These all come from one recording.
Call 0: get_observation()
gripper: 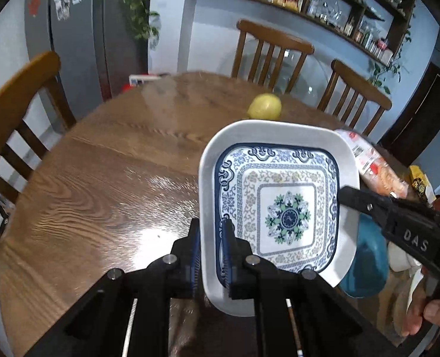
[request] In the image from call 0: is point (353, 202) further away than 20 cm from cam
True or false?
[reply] False
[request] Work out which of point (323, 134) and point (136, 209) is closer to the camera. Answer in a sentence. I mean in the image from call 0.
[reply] When point (323, 134) and point (136, 209) are compared by distance to the camera, the closer is point (323, 134).
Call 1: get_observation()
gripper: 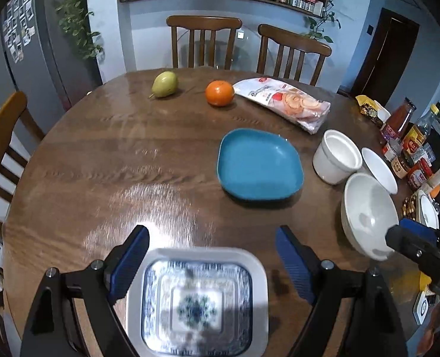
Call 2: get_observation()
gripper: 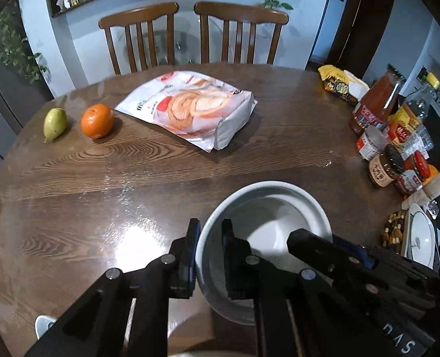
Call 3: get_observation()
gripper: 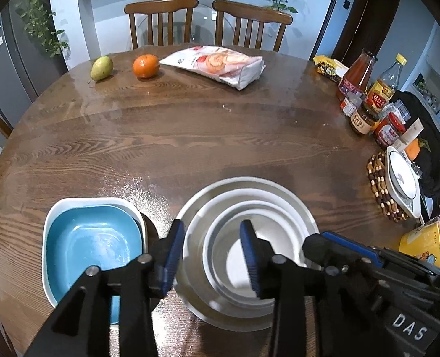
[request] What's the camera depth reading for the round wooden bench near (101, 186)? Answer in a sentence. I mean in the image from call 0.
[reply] The estimated depth of the round wooden bench near (101, 186) from the camera is 19.3 cm.
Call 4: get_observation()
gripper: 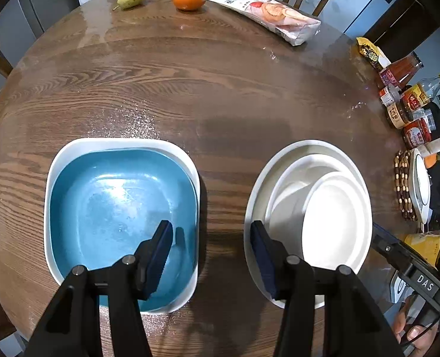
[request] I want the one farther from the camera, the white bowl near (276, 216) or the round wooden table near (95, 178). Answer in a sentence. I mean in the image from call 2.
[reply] For the white bowl near (276, 216) versus the round wooden table near (95, 178), the deeper object is the round wooden table.
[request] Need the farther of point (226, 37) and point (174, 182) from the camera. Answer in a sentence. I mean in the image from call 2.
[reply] Of point (226, 37) and point (174, 182), the camera is farther from point (226, 37).
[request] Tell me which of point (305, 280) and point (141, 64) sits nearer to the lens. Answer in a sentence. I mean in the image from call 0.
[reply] For point (305, 280) versus point (141, 64), closer to the camera is point (305, 280).
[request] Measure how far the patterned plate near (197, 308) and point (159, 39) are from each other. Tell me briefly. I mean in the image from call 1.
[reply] The patterned plate near (197, 308) and point (159, 39) are 145.2 cm apart.
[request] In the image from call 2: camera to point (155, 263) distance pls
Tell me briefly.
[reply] Point (155, 263) is at a depth of 7.3 cm.
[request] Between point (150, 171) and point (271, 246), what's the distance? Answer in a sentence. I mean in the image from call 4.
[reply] The vector from point (150, 171) to point (271, 246) has a length of 11.0 cm.
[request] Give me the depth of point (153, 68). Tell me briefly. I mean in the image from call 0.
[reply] The range from the camera to point (153, 68) is 103.3 cm.
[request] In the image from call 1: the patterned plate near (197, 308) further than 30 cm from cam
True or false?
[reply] False
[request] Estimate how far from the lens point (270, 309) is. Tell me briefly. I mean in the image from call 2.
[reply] The camera sees point (270, 309) at a depth of 5.0 cm.
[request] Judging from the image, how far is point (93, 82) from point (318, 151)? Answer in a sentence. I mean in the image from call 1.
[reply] A straight line from point (93, 82) to point (318, 151) would be 146.8 cm long.
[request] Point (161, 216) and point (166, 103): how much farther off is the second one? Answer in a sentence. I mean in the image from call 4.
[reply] Compared with point (161, 216), point (166, 103) is farther from the lens by 3.6 cm.
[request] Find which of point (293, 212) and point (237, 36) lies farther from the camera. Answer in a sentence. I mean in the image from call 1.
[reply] Measured from the camera, the farther of point (293, 212) and point (237, 36) is point (237, 36).
